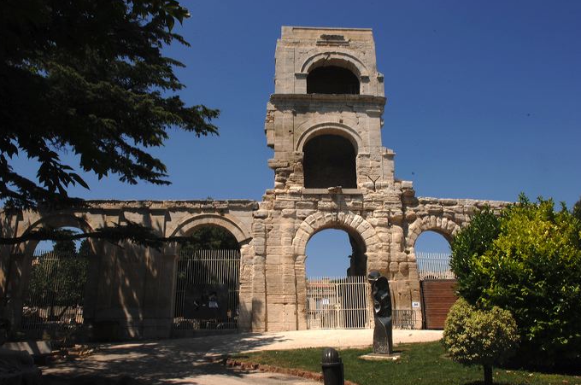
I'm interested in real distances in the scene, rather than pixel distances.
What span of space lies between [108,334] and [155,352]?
357 centimetres

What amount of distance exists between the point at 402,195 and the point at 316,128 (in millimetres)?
4070

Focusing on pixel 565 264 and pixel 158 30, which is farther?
pixel 158 30

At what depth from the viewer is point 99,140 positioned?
9294mm

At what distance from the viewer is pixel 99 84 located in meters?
9.42

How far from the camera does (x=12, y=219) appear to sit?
53.3 ft

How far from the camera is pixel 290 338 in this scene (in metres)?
13.0

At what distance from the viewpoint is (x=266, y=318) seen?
48.8 feet

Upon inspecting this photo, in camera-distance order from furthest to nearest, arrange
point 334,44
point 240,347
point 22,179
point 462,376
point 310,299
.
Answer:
point 334,44 → point 310,299 → point 240,347 → point 22,179 → point 462,376

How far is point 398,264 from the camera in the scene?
1575 centimetres

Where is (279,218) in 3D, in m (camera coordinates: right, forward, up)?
(-0.38, 16.06, -0.90)

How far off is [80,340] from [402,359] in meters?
9.23

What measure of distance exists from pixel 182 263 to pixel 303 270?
10.8 metres

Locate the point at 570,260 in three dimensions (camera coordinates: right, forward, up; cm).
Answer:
(479, 785, -117)

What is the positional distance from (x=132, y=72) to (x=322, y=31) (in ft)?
33.2

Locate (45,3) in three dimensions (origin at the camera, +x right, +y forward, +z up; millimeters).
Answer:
(-1773, 3295, 1368)

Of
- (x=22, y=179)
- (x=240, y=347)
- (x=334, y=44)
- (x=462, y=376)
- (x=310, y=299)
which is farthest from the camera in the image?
(x=334, y=44)

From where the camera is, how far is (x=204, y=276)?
1608cm

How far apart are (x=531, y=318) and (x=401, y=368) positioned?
240 cm

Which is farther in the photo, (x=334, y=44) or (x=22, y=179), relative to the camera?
(x=334, y=44)

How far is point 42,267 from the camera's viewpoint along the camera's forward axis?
1627 cm

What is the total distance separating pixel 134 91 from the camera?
1121 cm

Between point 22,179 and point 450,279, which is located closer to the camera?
point 22,179
